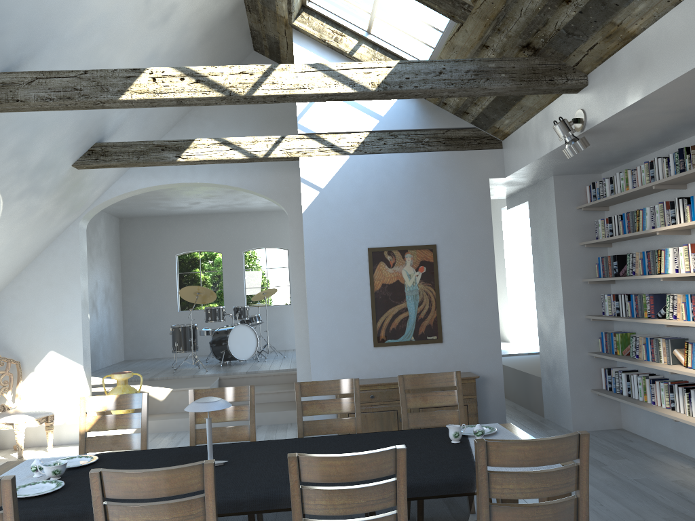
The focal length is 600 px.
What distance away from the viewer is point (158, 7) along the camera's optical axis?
17.1 ft

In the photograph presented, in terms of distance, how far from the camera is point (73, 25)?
4513 mm

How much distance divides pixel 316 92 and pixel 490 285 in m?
3.07

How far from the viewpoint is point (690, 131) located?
16.1 ft

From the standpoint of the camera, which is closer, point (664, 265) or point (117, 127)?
point (664, 265)

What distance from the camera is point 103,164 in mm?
6245

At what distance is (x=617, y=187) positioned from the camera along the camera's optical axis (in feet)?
19.4

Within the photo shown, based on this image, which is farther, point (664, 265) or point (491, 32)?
point (664, 265)

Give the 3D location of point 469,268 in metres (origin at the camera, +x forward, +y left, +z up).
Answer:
(6.44, -1.30, -0.08)

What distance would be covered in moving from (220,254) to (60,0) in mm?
8728

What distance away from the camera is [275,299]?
12758 millimetres

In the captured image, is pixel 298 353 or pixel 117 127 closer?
pixel 117 127

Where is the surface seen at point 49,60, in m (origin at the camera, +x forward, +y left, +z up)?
(4.61, 2.28, 1.53)

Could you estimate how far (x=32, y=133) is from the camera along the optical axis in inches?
205

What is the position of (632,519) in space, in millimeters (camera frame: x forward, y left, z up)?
(4026, -1909, -1732)

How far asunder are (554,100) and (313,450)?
3.63 meters

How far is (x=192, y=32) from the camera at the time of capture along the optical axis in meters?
6.06

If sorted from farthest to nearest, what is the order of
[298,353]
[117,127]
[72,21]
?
[298,353]
[117,127]
[72,21]

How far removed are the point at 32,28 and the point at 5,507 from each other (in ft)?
10.9

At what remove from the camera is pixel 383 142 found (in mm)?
6470

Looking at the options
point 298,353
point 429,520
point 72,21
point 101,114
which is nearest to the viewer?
point 429,520

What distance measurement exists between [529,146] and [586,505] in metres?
4.04

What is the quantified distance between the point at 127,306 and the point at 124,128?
6711 millimetres
